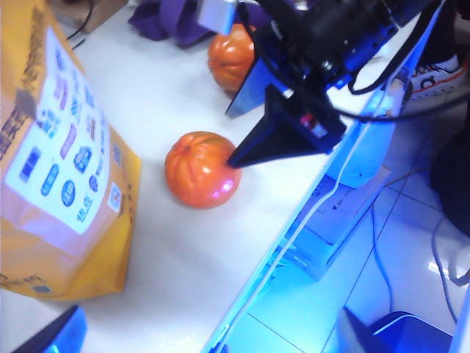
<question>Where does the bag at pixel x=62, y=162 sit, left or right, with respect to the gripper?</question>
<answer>left</answer>
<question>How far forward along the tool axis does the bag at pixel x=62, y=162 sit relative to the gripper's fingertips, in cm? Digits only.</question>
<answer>11.9</answer>
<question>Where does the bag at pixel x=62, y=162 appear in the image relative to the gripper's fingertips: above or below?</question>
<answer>above</answer>
